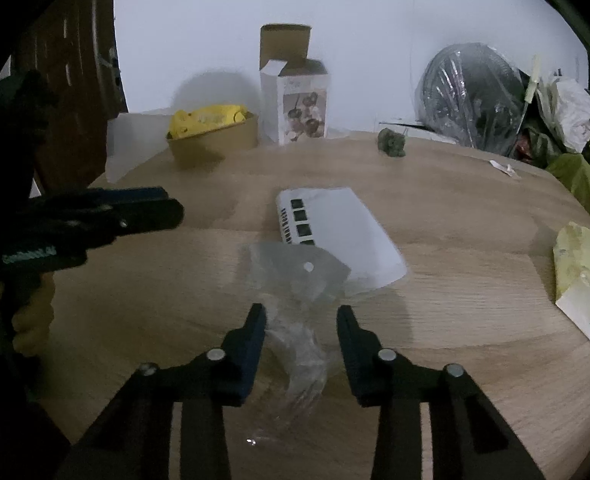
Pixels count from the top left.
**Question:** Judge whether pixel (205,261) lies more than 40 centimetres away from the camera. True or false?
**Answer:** false

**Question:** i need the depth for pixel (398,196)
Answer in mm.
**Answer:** ~239 millimetres

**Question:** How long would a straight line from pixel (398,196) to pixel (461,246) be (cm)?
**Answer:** ~9.2 centimetres

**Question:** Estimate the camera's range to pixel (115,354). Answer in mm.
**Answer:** ~120 millimetres

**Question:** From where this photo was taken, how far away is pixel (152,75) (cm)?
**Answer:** ~45.8 centimetres

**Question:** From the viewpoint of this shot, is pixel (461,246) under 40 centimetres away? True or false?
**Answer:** true

